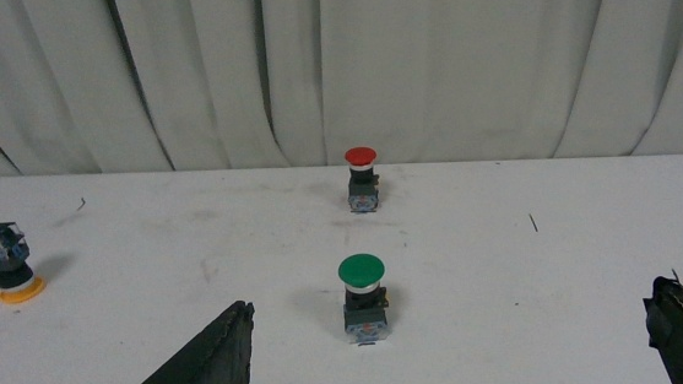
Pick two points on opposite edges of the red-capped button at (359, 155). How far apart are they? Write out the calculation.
Actual size: about 3.5 cm
Edge pixels: (346, 158), (375, 153)
Size in the image = sqrt((375 - 346)^2 + (158 - 153)^2) = 29 px
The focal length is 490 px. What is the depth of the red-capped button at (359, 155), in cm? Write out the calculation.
Depth = focal length * actual size / size in the image = 490 * 3.5 / 29 = 59.1 cm
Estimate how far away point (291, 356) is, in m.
0.422
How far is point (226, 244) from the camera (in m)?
0.566
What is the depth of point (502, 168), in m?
0.706
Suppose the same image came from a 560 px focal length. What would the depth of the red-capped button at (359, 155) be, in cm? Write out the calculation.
Depth = focal length * actual size / size in the image = 560 * 3.5 / 29 = 67.6 cm
